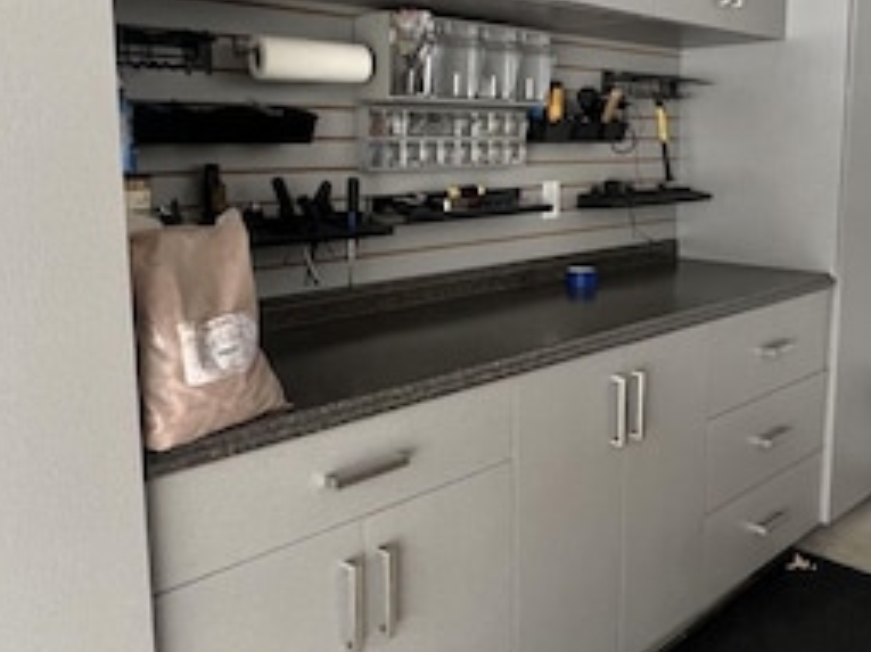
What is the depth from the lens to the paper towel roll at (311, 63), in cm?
172.5
